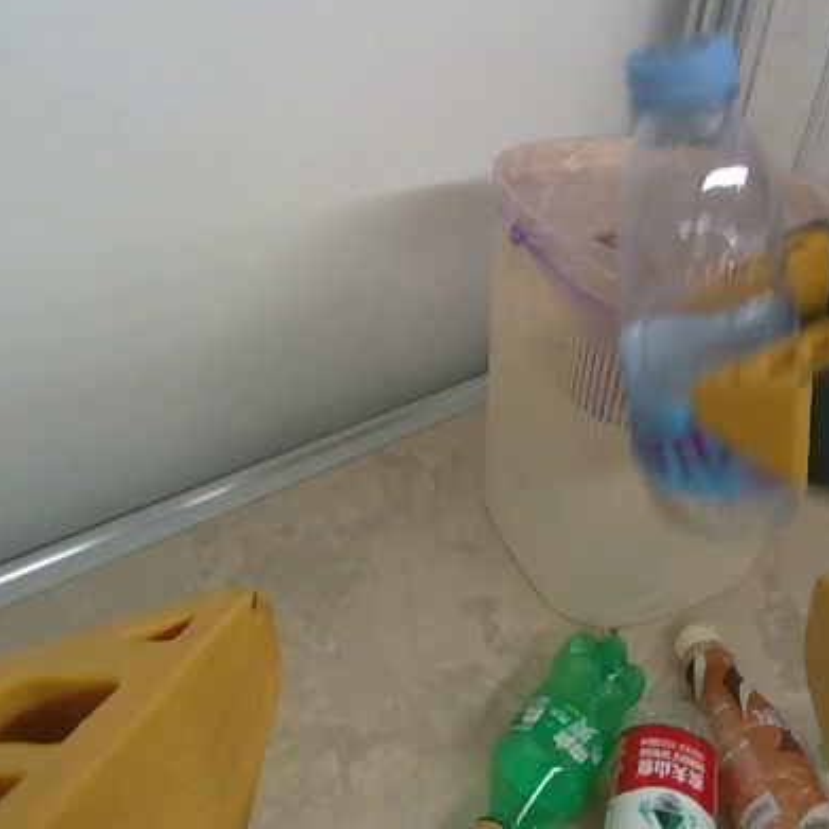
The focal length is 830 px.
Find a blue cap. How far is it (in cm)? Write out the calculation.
Pixel: (685, 75)
Edges: (628, 85), (736, 63)
Apparent size = √((736 − 628)² + (85 − 63)²) = 110 px
True size ≈ 3.2 cm
Distance from the camera = focal length × true size / apparent size = 830 × 3.2 / 110 = 24.1 cm
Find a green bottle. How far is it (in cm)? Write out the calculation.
Pixel: (548, 760)
Edges: (519, 715), (604, 758)
Apparent size = √((604 − 519)² + (758 − 715)²) = 95 px
True size ≈ 5.5 cm
Distance from the camera = focal length × true size / apparent size = 830 × 5.5 / 95 = 48.1 cm
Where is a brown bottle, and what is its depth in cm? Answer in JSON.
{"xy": [770, 781], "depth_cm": 47.1}
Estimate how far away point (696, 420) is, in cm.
25.1
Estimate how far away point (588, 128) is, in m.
0.898
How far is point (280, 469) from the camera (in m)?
0.722
